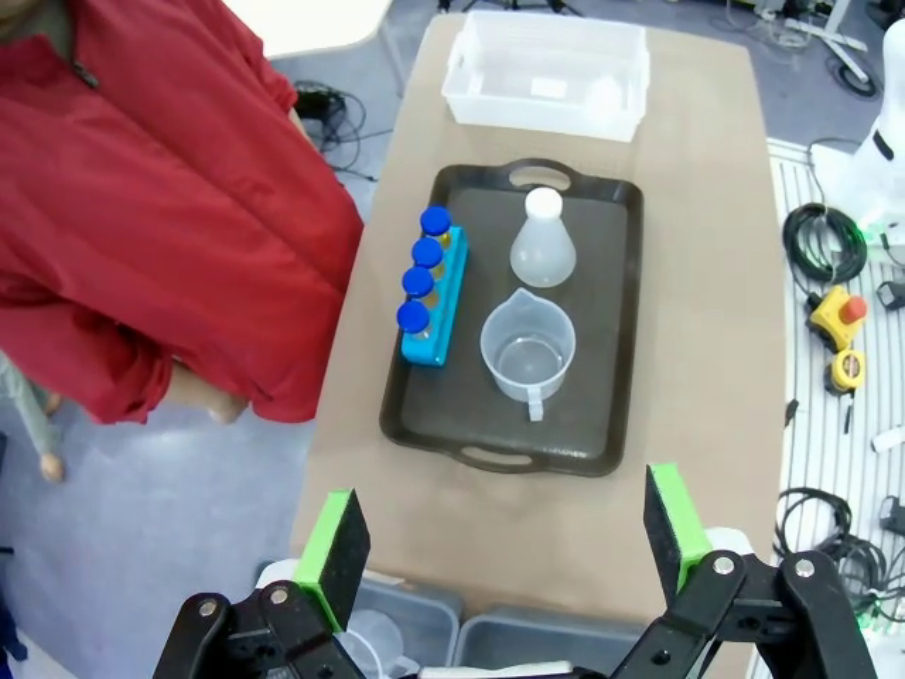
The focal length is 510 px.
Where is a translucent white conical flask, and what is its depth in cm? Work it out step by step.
Pixel: (542, 255)
Edges: (516, 237), (569, 237)
Apparent size = 569 - 516 = 53 px
Actual size ≈ 6.1 cm
Distance = focal length × actual size / apparent size = 510 × 6.1 / 53 = 58.7 cm
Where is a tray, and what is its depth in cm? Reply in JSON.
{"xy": [450, 410], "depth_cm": 62.1}
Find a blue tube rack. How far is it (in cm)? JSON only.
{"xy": [426, 352], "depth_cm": 58.9}
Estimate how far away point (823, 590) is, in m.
0.07
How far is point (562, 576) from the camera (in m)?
0.55
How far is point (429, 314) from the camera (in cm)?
54.4
